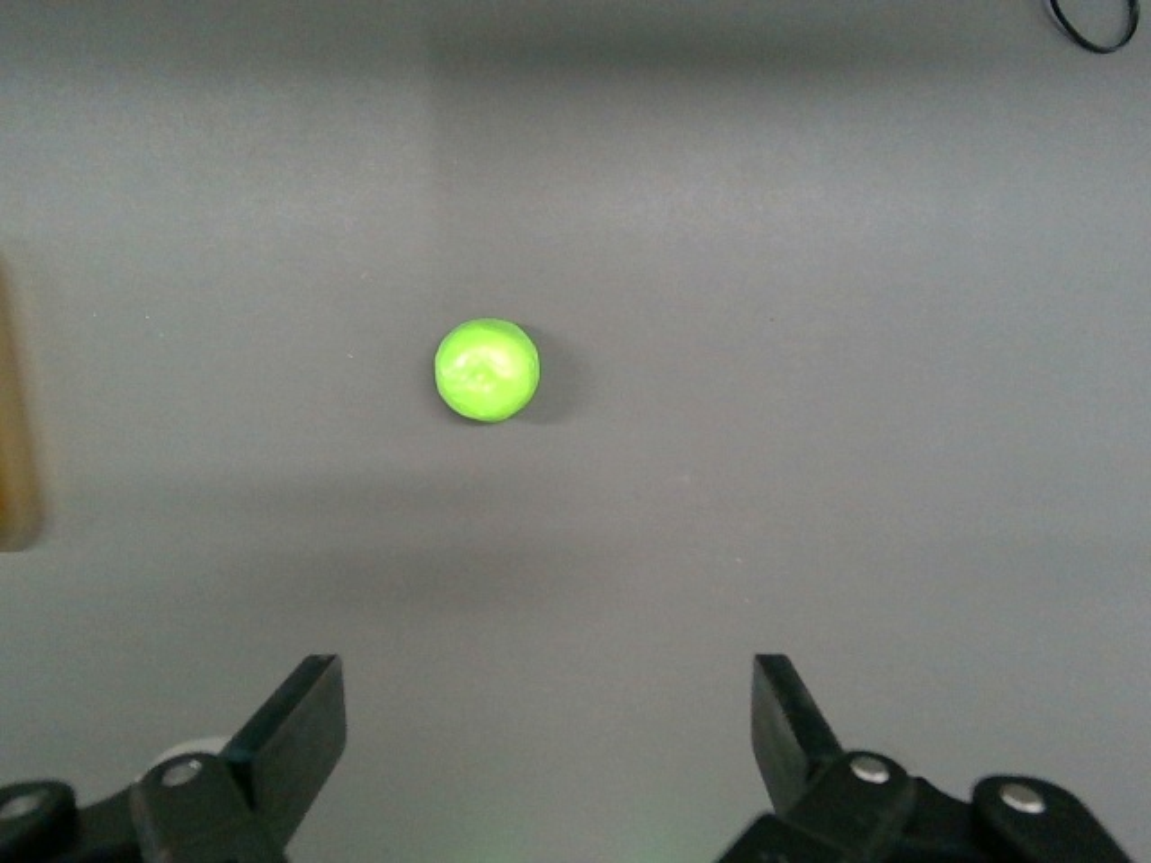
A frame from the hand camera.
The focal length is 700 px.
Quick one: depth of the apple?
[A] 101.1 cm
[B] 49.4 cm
B
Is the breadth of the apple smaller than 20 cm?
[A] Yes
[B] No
A
